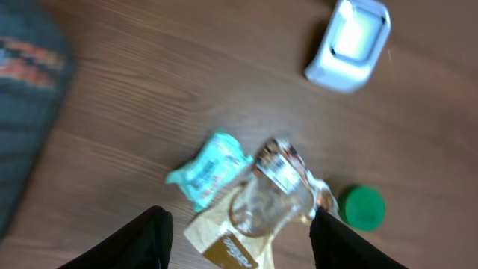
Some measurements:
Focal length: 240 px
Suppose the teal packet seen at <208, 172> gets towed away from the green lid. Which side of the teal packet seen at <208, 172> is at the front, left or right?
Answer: left
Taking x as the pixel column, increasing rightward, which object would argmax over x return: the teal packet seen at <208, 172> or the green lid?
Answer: the green lid
